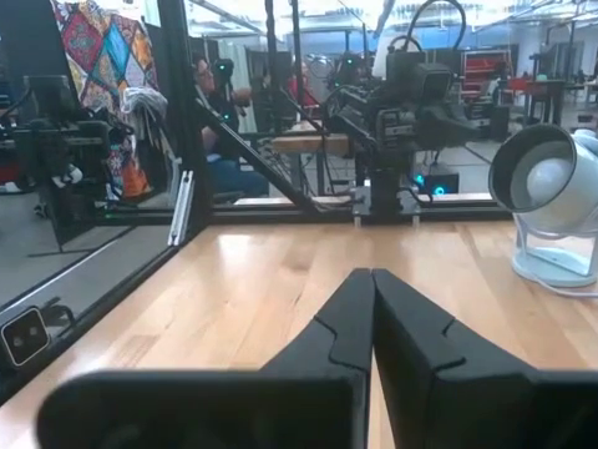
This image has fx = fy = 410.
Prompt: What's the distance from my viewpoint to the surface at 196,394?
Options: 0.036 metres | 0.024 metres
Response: 0.036 metres

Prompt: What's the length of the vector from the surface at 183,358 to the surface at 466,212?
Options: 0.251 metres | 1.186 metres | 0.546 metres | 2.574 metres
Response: 0.546 metres

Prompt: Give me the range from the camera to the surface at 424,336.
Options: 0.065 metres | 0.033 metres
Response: 0.065 metres

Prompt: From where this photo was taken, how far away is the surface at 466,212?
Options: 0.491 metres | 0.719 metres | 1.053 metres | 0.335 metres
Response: 0.719 metres

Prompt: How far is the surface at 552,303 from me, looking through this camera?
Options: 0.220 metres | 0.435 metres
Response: 0.435 metres

